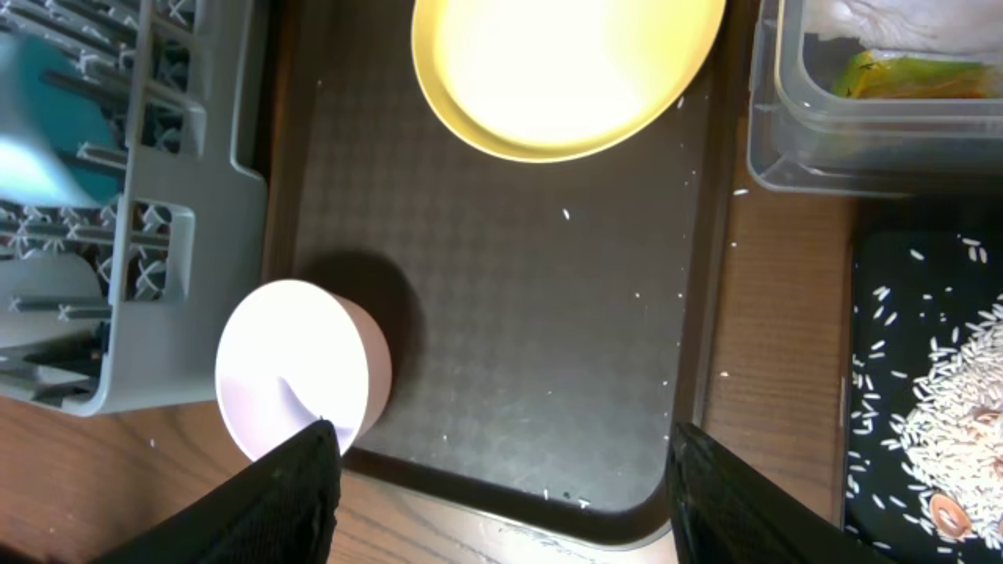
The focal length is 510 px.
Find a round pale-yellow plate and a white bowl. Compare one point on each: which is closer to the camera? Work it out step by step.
Round pale-yellow plate: at (552, 75), depth: about 30.8 cm
White bowl: at (304, 353), depth: about 35.8 cm
Compare the depths: 30.8 < 35.8
Answer: round pale-yellow plate
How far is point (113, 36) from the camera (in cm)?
35.7
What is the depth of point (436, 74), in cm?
32.7
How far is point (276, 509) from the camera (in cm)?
7.9
